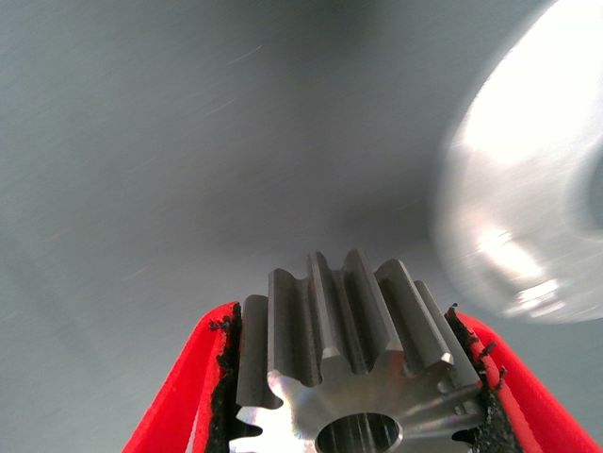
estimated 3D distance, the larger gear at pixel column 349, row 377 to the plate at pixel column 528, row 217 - 9.4 centimeters.
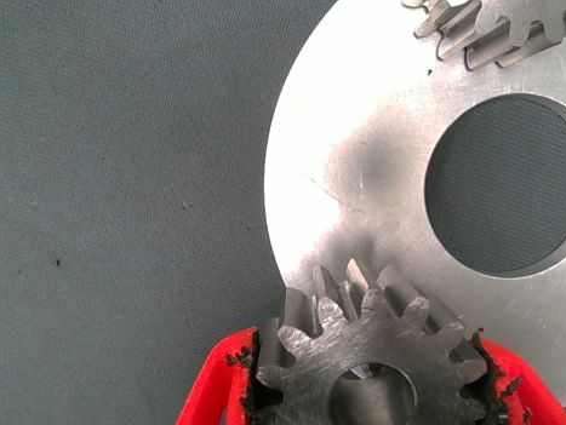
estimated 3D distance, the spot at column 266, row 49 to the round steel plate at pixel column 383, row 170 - 4.6 centimeters.
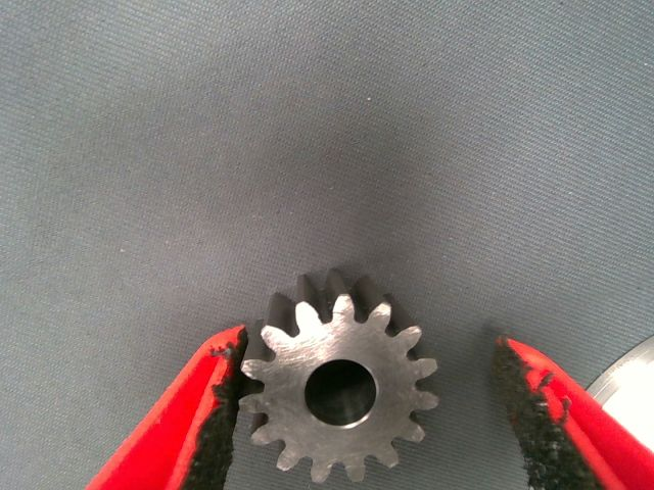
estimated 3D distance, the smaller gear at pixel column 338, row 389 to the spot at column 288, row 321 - 1.9 centimeters.
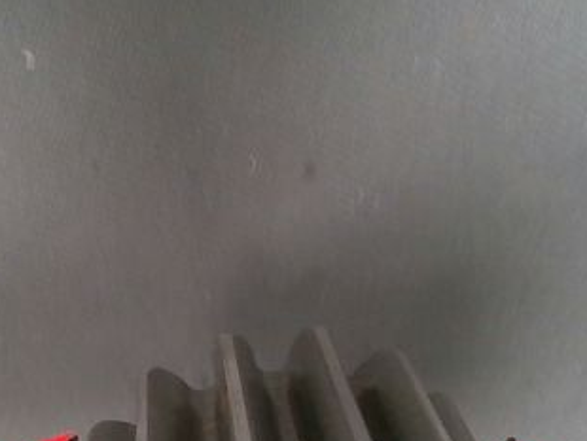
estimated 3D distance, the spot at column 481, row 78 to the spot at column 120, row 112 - 5.1 centimeters.
